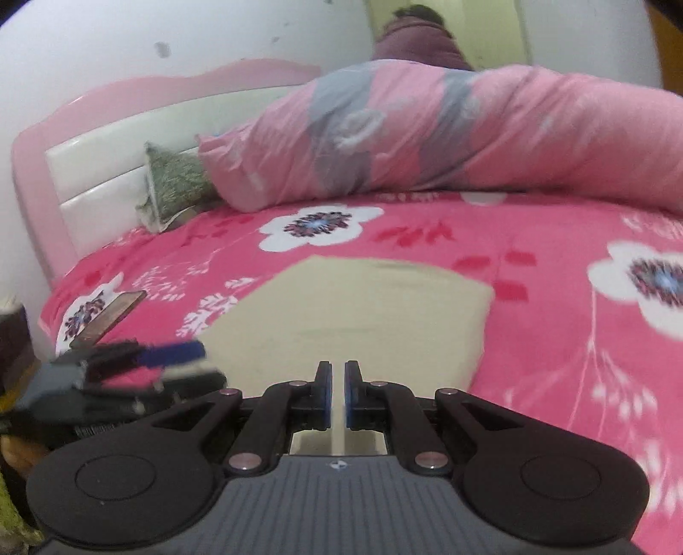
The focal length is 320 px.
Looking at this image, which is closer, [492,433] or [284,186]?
[492,433]

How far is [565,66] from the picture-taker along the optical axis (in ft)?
4.136

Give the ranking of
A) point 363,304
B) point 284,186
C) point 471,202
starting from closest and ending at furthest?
point 363,304
point 471,202
point 284,186

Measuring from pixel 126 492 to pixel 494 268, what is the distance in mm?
407

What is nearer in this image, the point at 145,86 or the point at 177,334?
the point at 177,334

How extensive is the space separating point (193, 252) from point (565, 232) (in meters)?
0.686

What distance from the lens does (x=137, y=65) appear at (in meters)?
0.751

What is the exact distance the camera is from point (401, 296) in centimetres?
28.1

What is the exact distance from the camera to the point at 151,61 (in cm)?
78.7

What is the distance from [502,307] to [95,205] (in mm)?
1065

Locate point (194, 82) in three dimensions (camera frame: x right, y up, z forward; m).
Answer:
(-0.553, 0.811, 0.928)

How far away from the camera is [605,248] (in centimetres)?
34.0

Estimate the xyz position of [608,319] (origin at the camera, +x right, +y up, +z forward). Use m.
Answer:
(0.272, -0.025, 0.238)

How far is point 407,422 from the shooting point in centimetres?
7.2

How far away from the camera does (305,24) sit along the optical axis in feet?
4.144

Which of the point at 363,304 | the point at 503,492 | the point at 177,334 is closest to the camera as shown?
the point at 503,492

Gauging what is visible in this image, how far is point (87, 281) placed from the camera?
0.562 meters

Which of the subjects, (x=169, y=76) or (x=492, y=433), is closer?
(x=492, y=433)

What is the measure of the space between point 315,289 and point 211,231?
1.683 feet

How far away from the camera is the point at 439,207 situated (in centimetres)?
57.3

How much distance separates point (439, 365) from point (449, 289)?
108mm

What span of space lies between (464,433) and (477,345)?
0.180 m

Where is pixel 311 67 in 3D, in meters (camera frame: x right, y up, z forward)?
(-0.142, 1.166, 1.334)
